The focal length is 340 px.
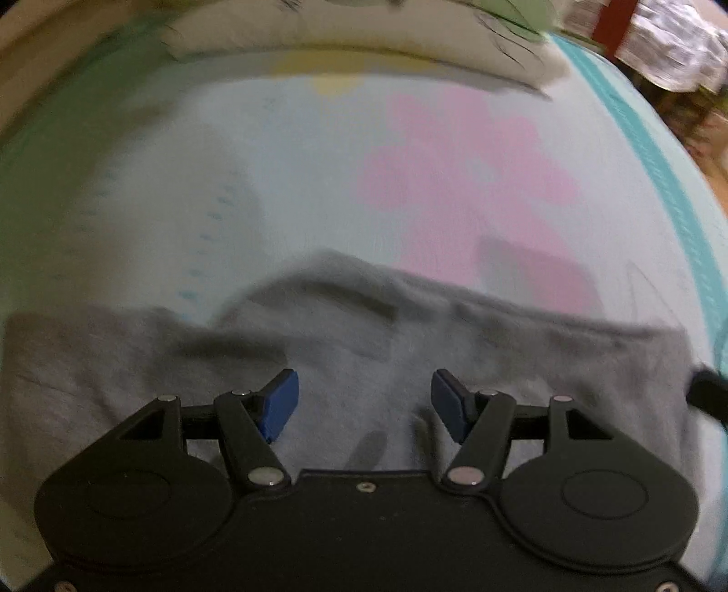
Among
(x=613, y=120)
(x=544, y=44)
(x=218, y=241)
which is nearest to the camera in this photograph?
(x=218, y=241)

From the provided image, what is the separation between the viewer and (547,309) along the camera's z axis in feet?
0.77

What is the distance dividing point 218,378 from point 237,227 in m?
0.12

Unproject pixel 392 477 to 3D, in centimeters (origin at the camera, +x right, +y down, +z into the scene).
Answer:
(0.5, 3.5, 6.2)

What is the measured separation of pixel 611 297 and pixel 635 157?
0.33 m

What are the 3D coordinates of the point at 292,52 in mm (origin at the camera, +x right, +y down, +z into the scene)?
(-111, -364, 398)

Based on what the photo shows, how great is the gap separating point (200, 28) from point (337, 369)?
53.0cm

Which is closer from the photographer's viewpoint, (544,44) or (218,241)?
(218,241)

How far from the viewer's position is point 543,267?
10.02 inches

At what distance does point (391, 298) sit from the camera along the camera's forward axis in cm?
22.0

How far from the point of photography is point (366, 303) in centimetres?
21.8

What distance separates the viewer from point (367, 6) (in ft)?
1.10

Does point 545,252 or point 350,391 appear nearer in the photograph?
point 350,391

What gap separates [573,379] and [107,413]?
0.30 meters

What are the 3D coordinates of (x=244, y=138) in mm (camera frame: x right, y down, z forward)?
(-122, -160, 295)

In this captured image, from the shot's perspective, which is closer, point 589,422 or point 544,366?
point 589,422

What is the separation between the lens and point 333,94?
34.1 centimetres

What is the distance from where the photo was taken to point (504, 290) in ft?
0.79

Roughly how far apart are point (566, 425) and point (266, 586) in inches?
3.11

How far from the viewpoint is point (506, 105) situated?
37.5 centimetres

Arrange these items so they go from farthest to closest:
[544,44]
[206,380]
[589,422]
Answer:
[544,44] → [206,380] → [589,422]

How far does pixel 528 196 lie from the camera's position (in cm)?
29.2

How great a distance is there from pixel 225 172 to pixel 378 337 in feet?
0.66
